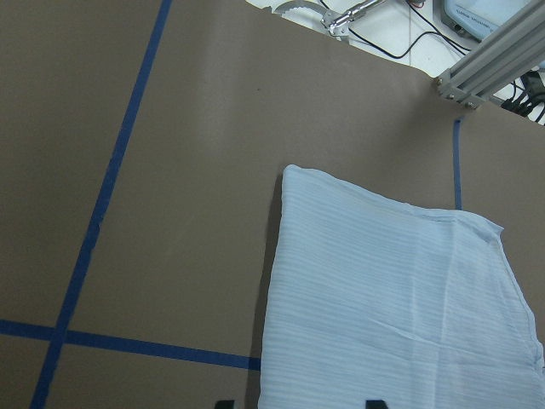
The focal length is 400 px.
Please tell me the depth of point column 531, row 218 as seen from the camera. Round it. approximately 54cm
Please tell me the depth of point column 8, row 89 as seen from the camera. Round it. approximately 35cm
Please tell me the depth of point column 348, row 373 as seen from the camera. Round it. approximately 37cm
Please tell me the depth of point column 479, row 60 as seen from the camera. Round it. approximately 49cm
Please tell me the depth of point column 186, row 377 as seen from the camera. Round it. approximately 33cm
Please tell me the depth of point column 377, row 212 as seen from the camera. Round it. approximately 45cm
